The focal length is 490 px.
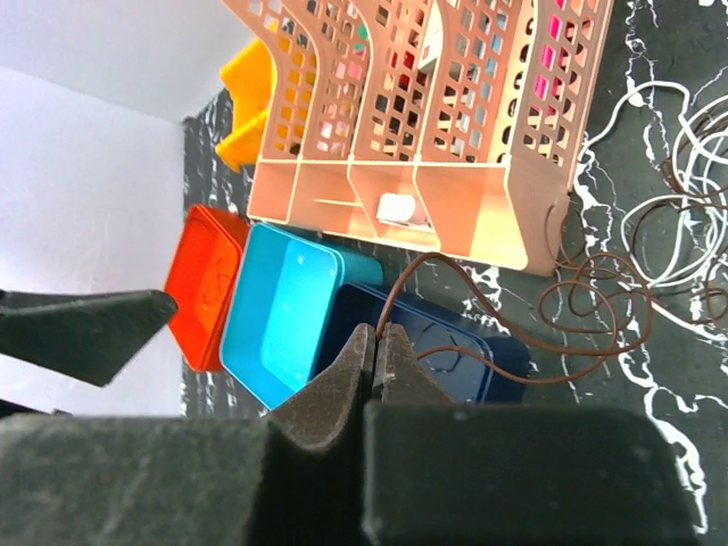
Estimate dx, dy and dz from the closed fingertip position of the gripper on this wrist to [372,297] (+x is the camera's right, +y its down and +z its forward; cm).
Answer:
(0.5, 0.6, 35.0)

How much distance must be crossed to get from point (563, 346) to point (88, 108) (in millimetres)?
891

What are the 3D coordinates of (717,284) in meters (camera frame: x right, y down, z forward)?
(0.219, 0.007, 0.286)

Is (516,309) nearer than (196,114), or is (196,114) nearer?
(516,309)

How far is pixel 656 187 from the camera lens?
12.60 inches

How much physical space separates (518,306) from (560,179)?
4.12 inches

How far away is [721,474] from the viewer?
27.2 cm

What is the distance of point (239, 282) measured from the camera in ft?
2.012

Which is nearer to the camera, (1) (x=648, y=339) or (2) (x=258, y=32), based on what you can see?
(1) (x=648, y=339)

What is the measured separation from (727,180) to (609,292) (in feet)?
0.332

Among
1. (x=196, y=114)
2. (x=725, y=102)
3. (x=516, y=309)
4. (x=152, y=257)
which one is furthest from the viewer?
(x=196, y=114)

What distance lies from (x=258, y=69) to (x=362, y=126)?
0.304 meters

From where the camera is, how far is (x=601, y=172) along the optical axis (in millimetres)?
350

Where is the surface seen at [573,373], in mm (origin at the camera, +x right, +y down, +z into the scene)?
(153, 73, 347)

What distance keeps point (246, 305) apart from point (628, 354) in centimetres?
44.7

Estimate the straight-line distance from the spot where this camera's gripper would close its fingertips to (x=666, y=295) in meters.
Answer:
0.250

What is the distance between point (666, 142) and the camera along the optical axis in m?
0.319

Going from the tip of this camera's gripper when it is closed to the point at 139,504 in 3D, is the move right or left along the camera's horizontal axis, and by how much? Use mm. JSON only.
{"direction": "left", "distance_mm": 18}

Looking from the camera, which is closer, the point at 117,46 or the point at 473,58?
the point at 473,58

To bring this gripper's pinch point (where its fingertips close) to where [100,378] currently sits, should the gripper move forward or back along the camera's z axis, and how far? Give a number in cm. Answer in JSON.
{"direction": "forward", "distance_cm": 11.6}

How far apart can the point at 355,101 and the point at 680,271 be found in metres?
0.354

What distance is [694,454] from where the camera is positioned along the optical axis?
284 millimetres

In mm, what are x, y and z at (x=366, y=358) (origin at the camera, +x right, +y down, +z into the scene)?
(1, 19, 111)

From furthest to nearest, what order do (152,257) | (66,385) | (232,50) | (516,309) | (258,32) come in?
(152,257) → (232,50) → (66,385) → (258,32) → (516,309)

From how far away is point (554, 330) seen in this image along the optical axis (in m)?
0.362

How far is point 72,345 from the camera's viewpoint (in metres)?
0.249

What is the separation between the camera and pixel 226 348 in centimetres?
62.3
